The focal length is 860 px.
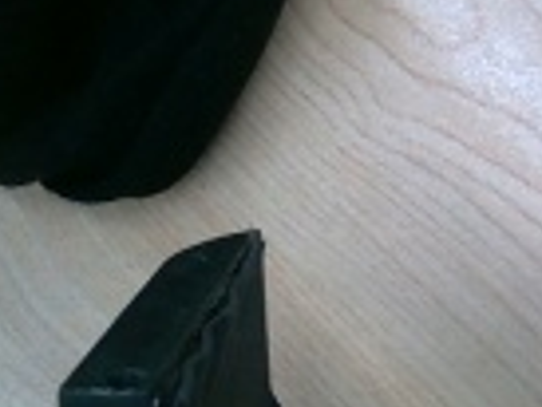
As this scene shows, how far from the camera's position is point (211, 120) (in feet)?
0.449

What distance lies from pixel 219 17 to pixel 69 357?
0.057 m

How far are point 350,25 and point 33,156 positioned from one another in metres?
0.052

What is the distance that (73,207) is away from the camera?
0.146m

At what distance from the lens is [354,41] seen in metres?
0.136

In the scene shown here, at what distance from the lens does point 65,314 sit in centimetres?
14.3

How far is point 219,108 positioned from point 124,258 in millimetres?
28

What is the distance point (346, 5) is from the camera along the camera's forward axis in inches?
5.43

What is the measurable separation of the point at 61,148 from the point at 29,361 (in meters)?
0.034

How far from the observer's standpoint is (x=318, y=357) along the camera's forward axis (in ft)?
0.423

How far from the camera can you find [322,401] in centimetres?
12.8

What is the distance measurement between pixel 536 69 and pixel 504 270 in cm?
3.1

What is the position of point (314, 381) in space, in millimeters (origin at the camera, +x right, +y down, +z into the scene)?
(7, 27, 128)

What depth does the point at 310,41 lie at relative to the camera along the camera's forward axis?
138 mm

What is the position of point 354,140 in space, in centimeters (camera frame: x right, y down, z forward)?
(1.3, -1.0, 13.3)

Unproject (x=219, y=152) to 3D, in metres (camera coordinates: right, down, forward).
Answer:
(-0.007, -0.008, 0.140)

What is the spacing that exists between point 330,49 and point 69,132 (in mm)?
41

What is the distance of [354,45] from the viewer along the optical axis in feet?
0.447
